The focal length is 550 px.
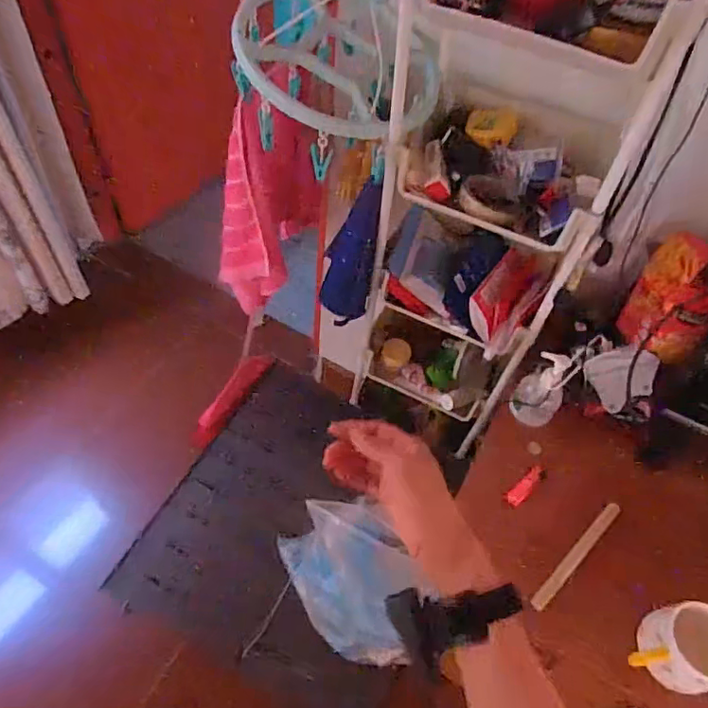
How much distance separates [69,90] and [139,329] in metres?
0.842

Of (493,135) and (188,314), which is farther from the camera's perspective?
(188,314)

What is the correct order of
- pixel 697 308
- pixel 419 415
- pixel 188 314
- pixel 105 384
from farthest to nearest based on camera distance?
pixel 188 314 > pixel 105 384 > pixel 419 415 > pixel 697 308

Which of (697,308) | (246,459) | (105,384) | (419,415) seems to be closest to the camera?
(697,308)

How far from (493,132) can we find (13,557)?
2.241 metres

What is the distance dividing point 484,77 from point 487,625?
0.761 m

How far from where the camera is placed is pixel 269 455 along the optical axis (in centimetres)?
111.9

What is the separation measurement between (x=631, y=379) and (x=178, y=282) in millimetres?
1831

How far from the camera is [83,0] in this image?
163.5 centimetres

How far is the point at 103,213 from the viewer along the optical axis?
2031mm

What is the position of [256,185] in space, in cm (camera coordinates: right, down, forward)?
(-16.1, -28.1, 92.0)

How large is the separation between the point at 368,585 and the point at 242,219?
2.039 feet

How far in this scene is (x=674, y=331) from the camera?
81.9cm

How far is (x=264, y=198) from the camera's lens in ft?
3.123

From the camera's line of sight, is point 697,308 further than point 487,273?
No

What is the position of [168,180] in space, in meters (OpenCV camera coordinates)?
(-0.702, -0.659, 2.099)

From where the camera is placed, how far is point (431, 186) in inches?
30.64

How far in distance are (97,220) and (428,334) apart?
4.778ft

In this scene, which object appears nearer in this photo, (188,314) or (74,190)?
(74,190)

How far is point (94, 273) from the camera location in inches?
79.20

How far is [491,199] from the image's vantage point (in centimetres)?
77.5

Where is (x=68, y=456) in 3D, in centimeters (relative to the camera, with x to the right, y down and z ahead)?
(-104.9, 37.7, 203.2)

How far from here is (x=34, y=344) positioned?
1783 mm
